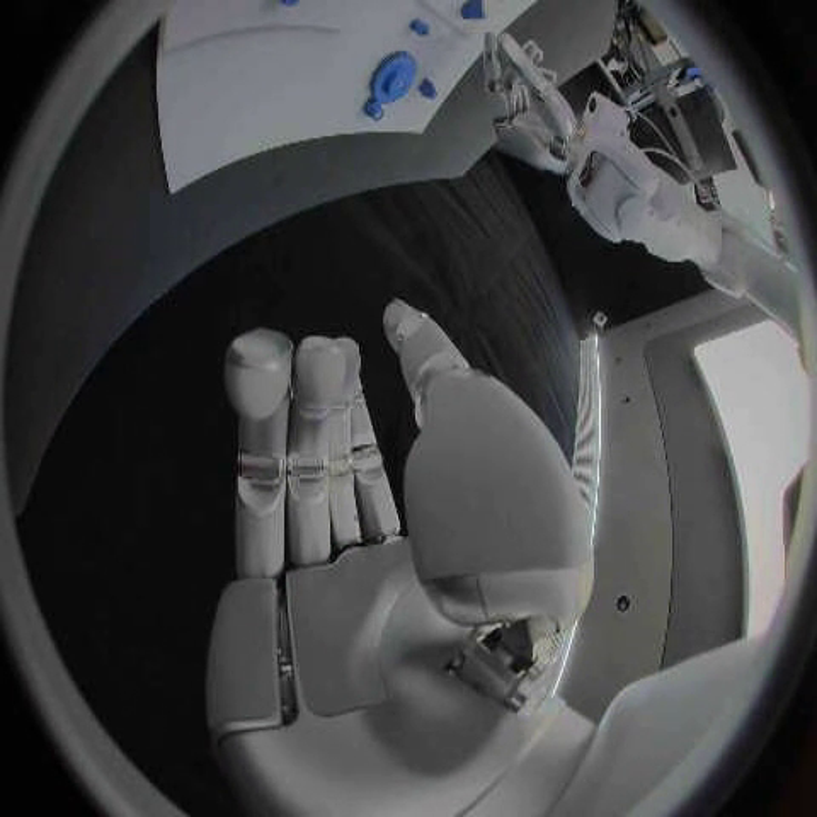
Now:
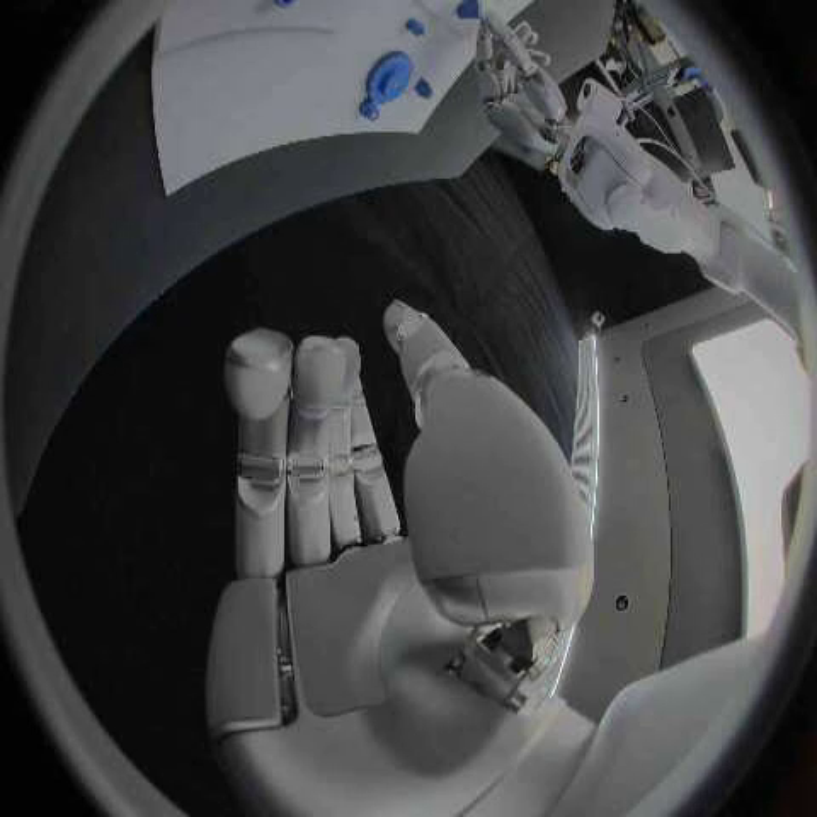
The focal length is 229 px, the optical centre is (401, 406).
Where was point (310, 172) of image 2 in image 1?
[312, 172]
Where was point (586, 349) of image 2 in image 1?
[588, 349]
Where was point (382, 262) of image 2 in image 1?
[383, 262]
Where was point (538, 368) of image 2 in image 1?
[540, 368]
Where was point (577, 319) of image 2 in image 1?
[579, 318]
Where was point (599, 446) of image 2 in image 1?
[601, 447]
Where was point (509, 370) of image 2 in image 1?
[510, 369]
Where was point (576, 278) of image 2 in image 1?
[577, 277]
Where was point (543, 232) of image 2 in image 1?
[545, 231]
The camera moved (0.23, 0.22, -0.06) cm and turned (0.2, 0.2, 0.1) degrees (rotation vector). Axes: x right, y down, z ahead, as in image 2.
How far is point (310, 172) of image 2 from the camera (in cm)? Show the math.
Same point in image 1: (312, 172)
Lens distortion: too large to triangulate
Depth by eye ≈ 23.0 cm
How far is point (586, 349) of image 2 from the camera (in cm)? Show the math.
Same point in image 1: (588, 349)
Lens distortion: too large to triangulate
Depth by eye ≈ 209.2 cm
